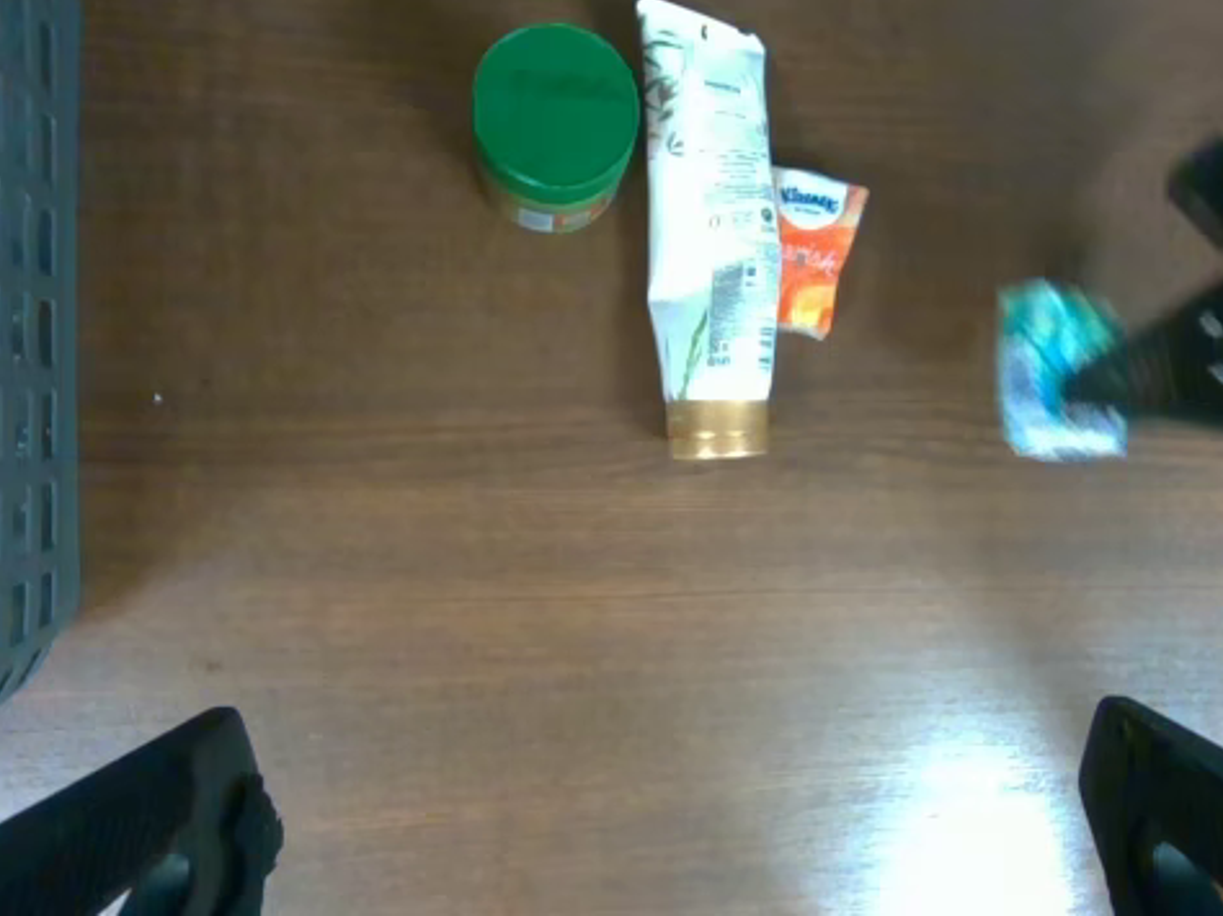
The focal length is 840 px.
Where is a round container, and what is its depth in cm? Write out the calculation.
Pixel: (556, 91)
Edge pixels: (476, 127), (638, 127)
Size in pixels = 638 - 476 = 162 px
Physical size ≈ 6.3 cm
Distance = focal length · physical size / size in pixels = 840 · 6.3 / 162 = 32.7 cm
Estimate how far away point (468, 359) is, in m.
0.408
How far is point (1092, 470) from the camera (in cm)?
46.4
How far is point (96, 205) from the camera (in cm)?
37.9
